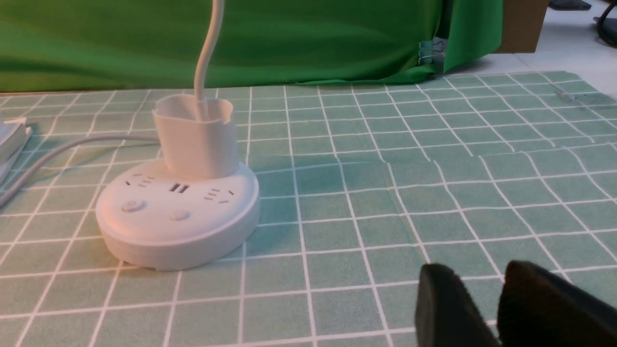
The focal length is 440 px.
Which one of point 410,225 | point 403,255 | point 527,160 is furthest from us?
point 527,160

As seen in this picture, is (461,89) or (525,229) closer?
(525,229)

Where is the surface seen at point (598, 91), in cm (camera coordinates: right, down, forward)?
(38.9, -12.4, 60.9)

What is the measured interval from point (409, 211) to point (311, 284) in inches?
4.86

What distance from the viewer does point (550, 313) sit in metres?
0.09

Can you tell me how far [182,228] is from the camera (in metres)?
0.34

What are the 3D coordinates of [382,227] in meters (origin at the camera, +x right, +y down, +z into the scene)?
(0.057, 0.040, 0.382)

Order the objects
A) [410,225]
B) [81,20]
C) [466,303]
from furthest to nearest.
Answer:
1. [81,20]
2. [410,225]
3. [466,303]

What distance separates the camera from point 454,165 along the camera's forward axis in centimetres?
46.1

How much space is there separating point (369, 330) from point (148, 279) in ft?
0.56

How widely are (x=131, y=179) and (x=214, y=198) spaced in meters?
0.08

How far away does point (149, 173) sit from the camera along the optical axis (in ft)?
1.31

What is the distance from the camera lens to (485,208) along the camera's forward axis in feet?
1.31

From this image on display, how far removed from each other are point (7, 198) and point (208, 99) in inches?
8.64

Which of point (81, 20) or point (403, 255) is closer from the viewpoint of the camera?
point (403, 255)

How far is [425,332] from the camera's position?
0.09 metres

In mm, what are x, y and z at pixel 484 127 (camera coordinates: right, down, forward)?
(201, -65, 529)

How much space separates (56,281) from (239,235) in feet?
0.46

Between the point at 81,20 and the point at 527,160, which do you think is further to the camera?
the point at 81,20

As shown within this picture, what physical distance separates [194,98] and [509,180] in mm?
311

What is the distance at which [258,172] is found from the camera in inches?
17.91

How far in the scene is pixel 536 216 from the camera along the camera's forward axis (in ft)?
1.28

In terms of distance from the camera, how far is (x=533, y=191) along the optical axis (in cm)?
42.1
